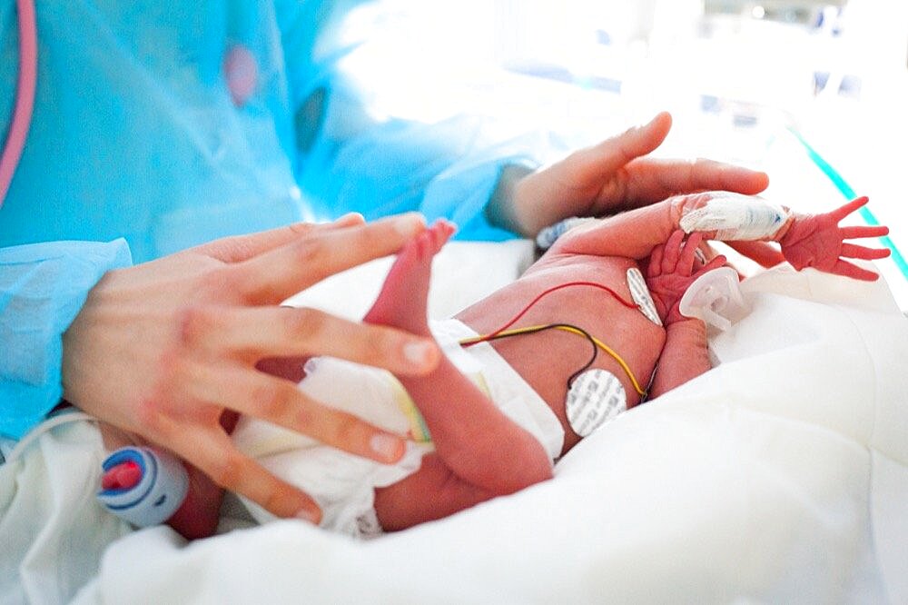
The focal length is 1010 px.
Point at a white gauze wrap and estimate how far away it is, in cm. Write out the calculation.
Position in the image: (736, 217)
Endpoints: (681, 218), (789, 215)
Size in the image = √((789 - 681)² + (218 - 215)²) = 108 px
Actual size ≈ 5.6 cm
Distance from the camera = focal length × actual size / size in the image = 1010 × 5.6 / 108 = 52.4 cm
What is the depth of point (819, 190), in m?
0.626
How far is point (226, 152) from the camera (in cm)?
60.9
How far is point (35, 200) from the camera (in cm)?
52.3
